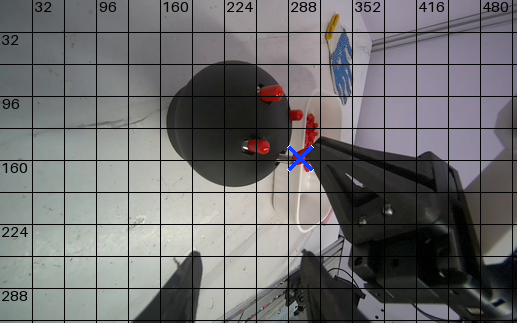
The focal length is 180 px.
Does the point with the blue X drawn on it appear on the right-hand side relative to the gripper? yes
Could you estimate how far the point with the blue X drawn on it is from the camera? 15.9 cm
